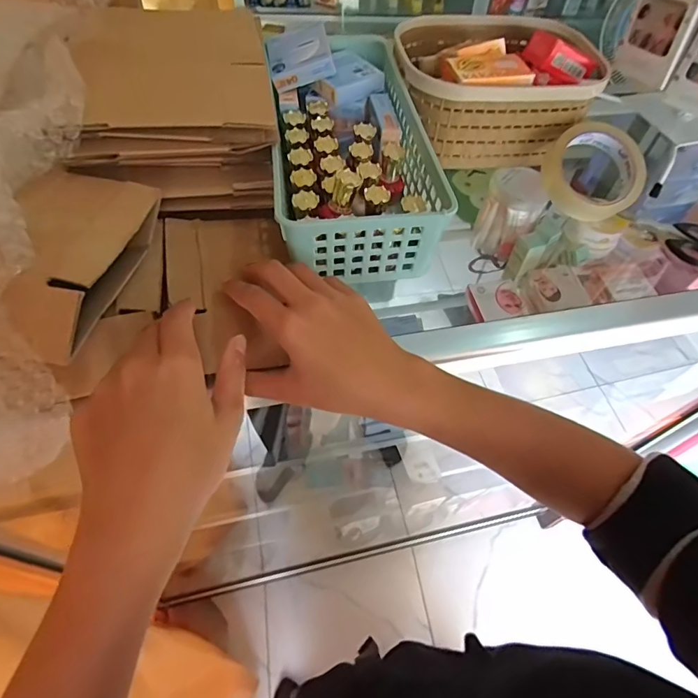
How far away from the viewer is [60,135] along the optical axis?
30.3 centimetres

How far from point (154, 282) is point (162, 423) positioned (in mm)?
139

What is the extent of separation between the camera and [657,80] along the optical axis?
42.4 centimetres

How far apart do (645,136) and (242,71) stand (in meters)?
0.63

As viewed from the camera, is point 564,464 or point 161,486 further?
point 564,464

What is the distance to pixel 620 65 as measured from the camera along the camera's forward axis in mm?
464

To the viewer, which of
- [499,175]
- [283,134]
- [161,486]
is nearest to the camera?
[161,486]

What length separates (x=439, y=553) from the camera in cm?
125.2

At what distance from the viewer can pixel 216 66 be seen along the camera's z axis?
0.37 m

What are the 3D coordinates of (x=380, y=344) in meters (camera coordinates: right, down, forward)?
(0.022, -0.004, 0.308)

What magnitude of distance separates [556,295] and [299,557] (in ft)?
2.85

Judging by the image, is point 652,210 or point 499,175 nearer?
point 499,175

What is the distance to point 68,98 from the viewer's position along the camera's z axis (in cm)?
30.2

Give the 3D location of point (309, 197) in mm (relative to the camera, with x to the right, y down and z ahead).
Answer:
(-32, -128, 368)

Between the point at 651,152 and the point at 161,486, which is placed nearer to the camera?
the point at 161,486

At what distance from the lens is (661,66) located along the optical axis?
41.2 cm

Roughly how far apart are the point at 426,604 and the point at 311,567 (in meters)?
0.31

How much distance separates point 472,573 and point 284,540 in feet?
1.60

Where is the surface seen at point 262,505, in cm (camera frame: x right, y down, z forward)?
(-23.3, 41.5, 128.9)

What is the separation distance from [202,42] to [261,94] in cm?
9.2

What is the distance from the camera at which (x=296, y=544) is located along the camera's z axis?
1.13 m

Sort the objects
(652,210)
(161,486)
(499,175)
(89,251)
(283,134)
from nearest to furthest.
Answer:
(161,486)
(89,251)
(283,134)
(499,175)
(652,210)

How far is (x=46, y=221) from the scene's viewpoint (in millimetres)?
304
